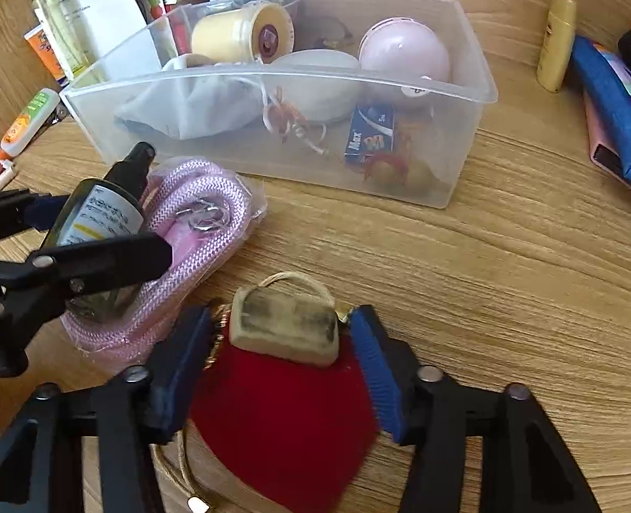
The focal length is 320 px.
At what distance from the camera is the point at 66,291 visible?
0.076 meters

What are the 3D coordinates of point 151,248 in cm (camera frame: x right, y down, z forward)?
(-5.8, -0.2, 10.2)

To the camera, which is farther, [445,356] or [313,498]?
[445,356]

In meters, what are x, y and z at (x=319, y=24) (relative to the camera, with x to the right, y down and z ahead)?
(0.009, -0.193, 0.215)

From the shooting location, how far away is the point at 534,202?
0.155 metres

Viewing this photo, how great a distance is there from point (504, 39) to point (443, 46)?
172 millimetres

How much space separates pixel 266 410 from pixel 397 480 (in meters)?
0.059

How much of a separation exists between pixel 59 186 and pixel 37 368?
170mm

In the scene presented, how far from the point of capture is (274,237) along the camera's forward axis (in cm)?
16.0

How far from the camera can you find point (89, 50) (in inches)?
10.40

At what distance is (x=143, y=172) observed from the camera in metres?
0.141

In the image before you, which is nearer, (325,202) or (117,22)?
(325,202)

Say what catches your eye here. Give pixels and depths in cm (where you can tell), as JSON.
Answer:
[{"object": "yellow bottle", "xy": [52, 22], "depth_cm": 19.3}, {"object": "yellow tube", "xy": [557, 43]}, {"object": "beige stone stamp", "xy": [285, 327], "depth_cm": 11.4}, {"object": "red velvet pouch", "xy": [285, 427], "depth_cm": 10.8}]

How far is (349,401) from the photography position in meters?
0.111

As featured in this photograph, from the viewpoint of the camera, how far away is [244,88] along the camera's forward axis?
12.3 cm

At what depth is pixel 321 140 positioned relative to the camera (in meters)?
0.142

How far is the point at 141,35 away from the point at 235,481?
0.312 meters

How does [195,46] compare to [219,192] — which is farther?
[195,46]
